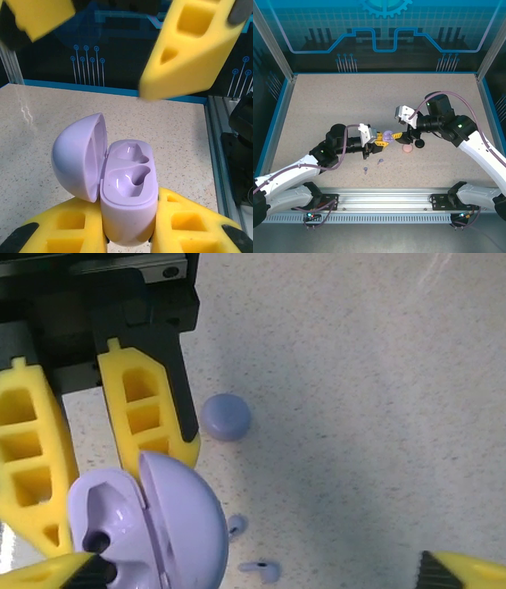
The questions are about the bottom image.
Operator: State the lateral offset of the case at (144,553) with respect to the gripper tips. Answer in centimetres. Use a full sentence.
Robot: The left/right gap between the gripper fingers and the case at (144,553) measures 3.2 centimetres to the left.
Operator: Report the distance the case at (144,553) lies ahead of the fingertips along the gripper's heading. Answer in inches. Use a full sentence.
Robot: Depth-wise, along the approach, the case at (144,553) lies in front of the fingers by 1.0 inches.
